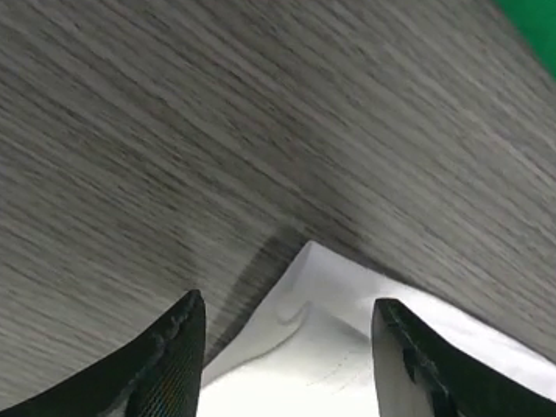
Next, the distance between point (x=491, y=148) and point (x=327, y=375). Measure in m.

0.08

Let me know how far beyond point (x=278, y=30) point (x=494, y=282) sits along the viewing direction. Measure in m.

0.04

How much distance separates the camera from point (x=22, y=299) (m)?

0.15

Give me the direct distance from point (x=27, y=325) to point (x=494, y=282). Measure in m.

0.12

which is nearer, point (x=491, y=148) or point (x=327, y=375)

point (x=491, y=148)

